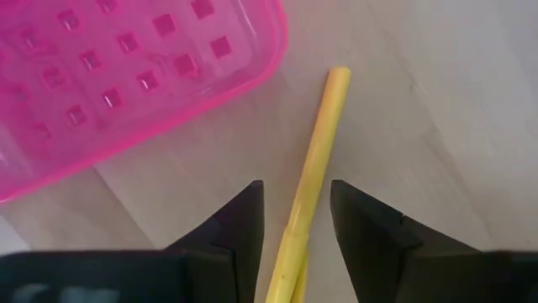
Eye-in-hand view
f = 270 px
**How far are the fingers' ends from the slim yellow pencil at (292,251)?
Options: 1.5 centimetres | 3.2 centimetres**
3.2 centimetres

